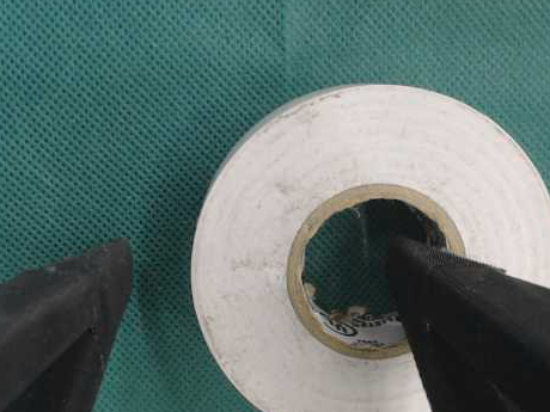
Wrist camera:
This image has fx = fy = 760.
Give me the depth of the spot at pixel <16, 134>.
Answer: 6.4 inches.
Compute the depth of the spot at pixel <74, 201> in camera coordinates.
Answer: 6.5 inches.
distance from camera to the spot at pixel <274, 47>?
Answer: 6.4 inches.
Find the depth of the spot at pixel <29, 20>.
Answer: 6.2 inches.
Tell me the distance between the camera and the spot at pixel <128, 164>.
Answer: 6.5 inches.
